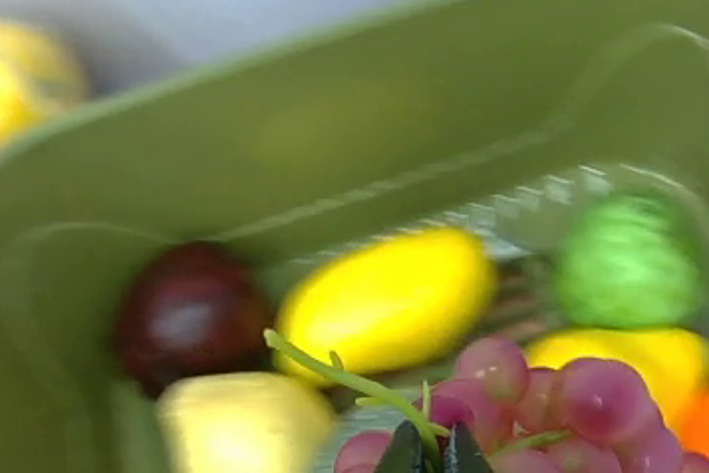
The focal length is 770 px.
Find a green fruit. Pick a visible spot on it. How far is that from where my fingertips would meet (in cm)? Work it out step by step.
Where the fingertips would meet: pixel (436, 451), depth: about 14.9 cm
Green fruit: pixel (630, 275), depth: about 34.8 cm
Forward = object depth - fingertip depth = 34.8 - 14.9 = 19.9 cm
Right of the fingertips: about 8.6 cm
Down from the fingertips: about -5.2 cm
Straight-line distance = sqrt(forward^2 + right^2 + down^2) = sqrt(19.9^2 + 8.6^2 + (-5.2)^2) = 22.3 cm
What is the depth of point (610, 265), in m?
0.350
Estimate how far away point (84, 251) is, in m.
0.370
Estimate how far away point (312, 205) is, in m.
0.416
